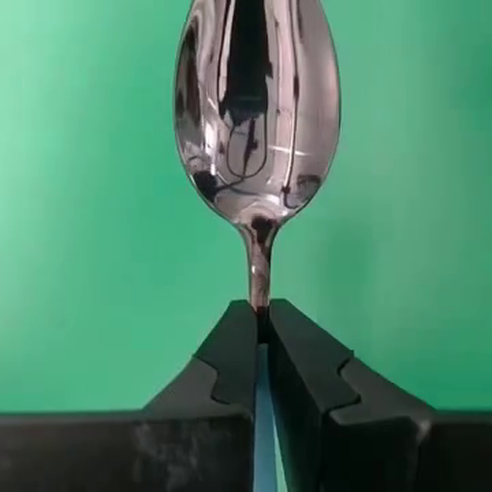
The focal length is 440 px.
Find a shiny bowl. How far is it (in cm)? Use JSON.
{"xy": [256, 101], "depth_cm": 9.5}
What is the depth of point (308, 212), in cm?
19.6
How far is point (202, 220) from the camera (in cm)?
21.3
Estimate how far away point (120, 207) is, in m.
0.23
